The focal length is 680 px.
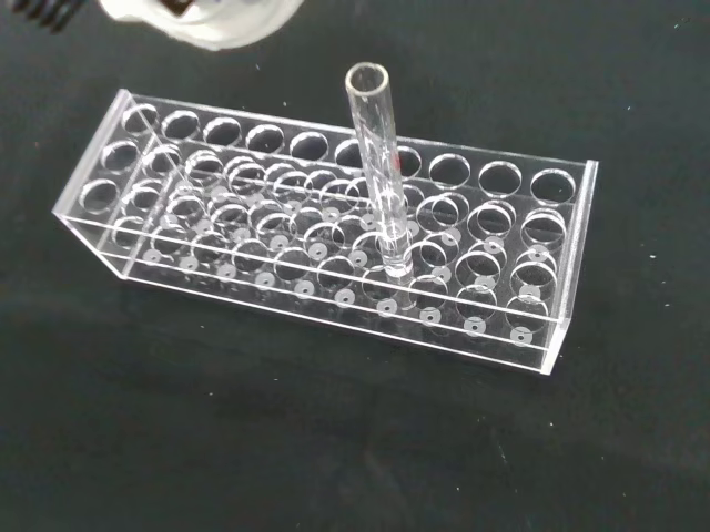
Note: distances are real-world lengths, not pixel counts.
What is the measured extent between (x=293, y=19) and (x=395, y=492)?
1.062 ft

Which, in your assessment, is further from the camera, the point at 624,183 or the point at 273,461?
the point at 624,183

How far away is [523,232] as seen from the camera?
0.374 metres

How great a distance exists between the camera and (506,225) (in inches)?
14.83

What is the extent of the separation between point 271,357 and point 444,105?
0.624 ft

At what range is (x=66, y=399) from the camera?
362 millimetres

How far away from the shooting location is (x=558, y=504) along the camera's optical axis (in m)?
0.311

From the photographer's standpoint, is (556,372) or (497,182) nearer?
(556,372)

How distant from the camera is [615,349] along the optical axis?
1.117 ft

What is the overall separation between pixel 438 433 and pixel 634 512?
9.2 cm

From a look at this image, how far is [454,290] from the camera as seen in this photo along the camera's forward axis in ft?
1.186

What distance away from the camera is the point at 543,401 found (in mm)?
333

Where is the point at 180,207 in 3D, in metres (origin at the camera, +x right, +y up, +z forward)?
(-0.106, 0.036, 0.405)

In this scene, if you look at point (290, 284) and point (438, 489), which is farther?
point (290, 284)

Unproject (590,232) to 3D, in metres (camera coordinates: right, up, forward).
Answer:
(0.127, 0.019, 0.372)

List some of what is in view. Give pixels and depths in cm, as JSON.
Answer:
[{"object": "rack", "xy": [333, 238], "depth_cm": 38.5}, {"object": "test tube", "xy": [376, 166], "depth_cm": 28.4}]

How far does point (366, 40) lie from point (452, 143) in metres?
0.103

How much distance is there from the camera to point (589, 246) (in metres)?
0.368
